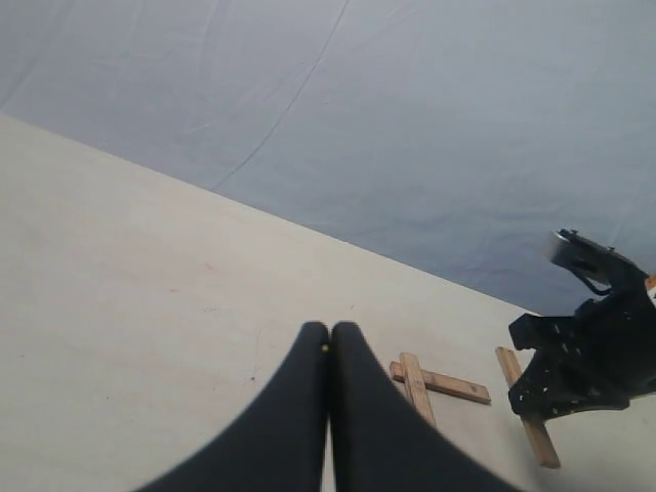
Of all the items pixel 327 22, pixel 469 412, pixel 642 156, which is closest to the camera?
pixel 469 412

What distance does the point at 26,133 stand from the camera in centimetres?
62.8

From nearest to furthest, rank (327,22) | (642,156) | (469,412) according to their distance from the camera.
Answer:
(469,412) < (327,22) < (642,156)

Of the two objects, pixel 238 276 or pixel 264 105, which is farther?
pixel 264 105

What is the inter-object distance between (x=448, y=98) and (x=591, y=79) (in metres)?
0.22

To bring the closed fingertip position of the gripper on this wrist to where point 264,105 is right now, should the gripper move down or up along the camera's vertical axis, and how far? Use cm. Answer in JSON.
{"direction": "up", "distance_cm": 21.2}

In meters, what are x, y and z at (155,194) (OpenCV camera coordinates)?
(-0.211, -0.036, 0.623)

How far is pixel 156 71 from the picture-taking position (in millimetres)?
740

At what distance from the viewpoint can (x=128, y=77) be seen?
0.74 m

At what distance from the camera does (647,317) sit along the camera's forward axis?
0.36 meters

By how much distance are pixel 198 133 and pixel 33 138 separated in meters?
0.23

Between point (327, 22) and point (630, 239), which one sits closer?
point (327, 22)

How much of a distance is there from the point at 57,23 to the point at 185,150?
23.7 centimetres

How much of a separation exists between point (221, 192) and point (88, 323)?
1.432 feet

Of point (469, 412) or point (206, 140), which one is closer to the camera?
point (469, 412)

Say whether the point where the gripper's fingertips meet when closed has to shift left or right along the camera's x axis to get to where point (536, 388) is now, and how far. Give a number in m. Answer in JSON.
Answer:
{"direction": "right", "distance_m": 0.171}

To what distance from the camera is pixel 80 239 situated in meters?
0.48

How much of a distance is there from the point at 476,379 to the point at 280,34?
1.755 ft

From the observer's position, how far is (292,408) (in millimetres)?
79

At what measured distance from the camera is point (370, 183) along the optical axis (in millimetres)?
826

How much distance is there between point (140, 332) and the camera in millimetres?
409

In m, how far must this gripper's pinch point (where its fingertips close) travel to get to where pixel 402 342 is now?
0.46

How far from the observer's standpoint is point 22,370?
336mm

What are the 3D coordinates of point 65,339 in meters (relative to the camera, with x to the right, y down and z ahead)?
(-0.191, 0.085, 0.372)

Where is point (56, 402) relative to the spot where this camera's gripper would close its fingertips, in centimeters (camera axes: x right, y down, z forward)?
(-17.4, 8.3, 20.7)

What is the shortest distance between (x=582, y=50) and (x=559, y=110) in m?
0.09

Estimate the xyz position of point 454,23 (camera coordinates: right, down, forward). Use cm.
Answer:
(18.8, -29.4, 74.7)
